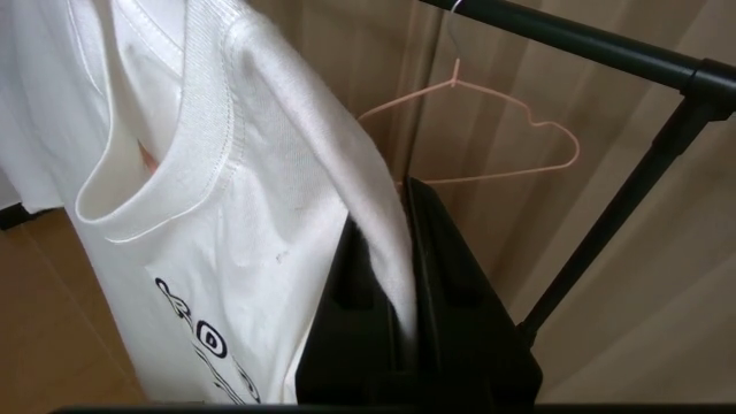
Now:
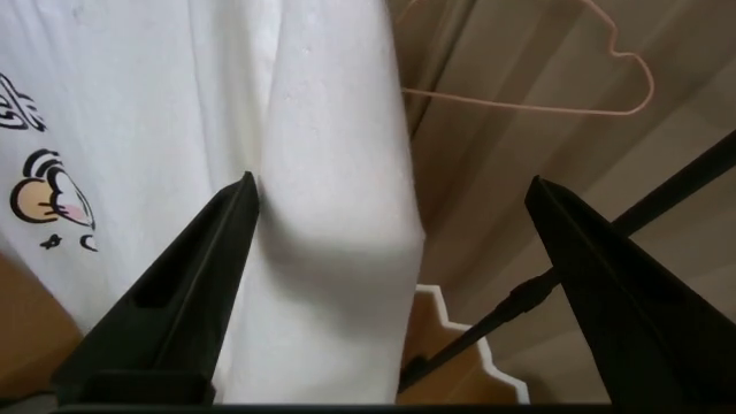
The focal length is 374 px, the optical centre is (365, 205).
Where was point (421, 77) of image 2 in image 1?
[394, 152]
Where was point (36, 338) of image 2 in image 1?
out of view
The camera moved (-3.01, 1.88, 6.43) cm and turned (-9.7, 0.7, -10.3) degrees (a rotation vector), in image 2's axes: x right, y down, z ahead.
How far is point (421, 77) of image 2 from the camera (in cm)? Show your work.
Match in image 1: (394, 152)
Lens distortion: small
Without the rotation = (394, 152) rotated by (9.7, -0.7, 10.3) degrees = (406, 92)
Shift in x = 406 − 421 = -15 px
Pixels from centre = 406 − 365 = 41 px
Depth = (focal length × move right − pixels from centre × move ahead) ÷ shift = (374 × (-3.01) − 41 × 6.43) ÷ (-15) = (-1125.74 − 263.63) ÷ (-15) = -1389.37 ÷ (-15) = 92.6 cm
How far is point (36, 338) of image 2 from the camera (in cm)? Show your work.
Match in image 1: out of view, so can't triangulate
Estimated depth ≈ 88.5 cm
